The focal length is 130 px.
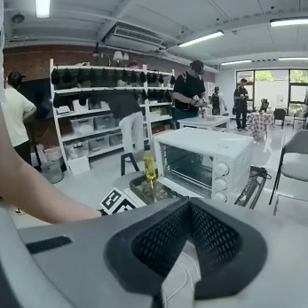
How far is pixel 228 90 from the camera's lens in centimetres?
501.2

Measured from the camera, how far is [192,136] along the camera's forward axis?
62.0 centimetres

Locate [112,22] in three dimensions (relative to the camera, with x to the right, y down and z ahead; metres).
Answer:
(-1.035, -2.562, 2.007)

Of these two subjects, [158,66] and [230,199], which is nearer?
[230,199]

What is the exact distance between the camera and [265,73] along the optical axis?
3.904 meters

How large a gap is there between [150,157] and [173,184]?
20.7cm

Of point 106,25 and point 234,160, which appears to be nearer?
point 234,160

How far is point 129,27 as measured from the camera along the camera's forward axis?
7.634 ft

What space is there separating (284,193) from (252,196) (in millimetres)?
1406

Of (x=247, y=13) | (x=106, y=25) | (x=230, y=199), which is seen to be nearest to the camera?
(x=230, y=199)

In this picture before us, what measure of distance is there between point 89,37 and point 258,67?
6.427 meters

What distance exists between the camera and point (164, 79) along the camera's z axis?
367.2 cm

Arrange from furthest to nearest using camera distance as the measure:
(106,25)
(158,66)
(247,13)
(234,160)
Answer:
(158,66), (106,25), (247,13), (234,160)

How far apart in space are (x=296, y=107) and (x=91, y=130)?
778.7cm

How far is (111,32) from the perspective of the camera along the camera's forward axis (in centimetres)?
235.3

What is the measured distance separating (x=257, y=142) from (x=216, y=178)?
3.576 meters

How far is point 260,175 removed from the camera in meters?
0.667

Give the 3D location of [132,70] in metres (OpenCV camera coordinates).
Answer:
(-0.600, -1.970, 2.925)

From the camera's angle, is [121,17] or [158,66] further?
[158,66]

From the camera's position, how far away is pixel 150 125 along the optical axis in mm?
3729

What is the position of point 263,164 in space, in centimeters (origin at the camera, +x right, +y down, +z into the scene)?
(203.0, 27.7, 201.9)

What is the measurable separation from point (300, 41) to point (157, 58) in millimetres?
4632

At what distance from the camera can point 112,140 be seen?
10.656 ft
